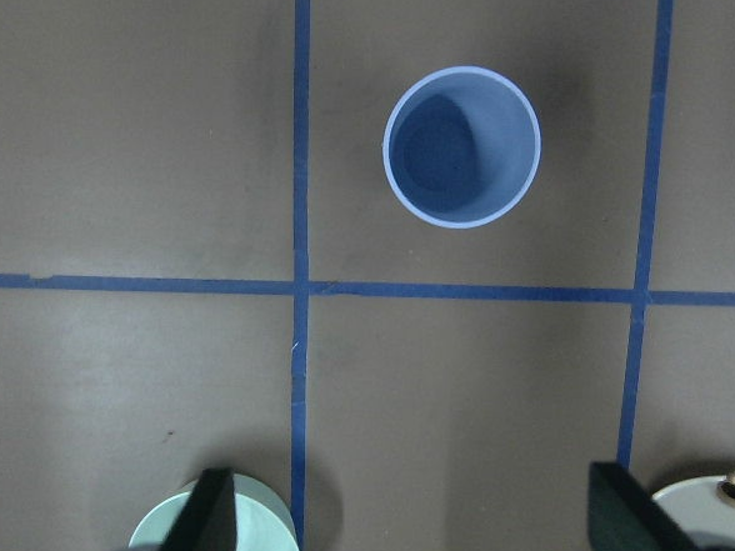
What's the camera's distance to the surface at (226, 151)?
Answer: Approximately 393 millimetres
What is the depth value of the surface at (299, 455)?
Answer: Approximately 427 millimetres
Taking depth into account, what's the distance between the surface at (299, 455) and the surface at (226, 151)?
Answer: Approximately 223 millimetres
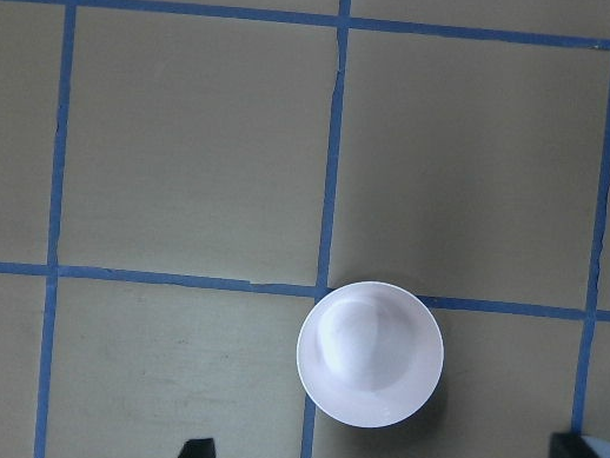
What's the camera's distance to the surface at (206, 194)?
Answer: Approximately 496 millimetres
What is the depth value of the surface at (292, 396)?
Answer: Approximately 490 millimetres
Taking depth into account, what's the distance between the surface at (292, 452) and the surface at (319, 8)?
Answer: Approximately 398 millimetres
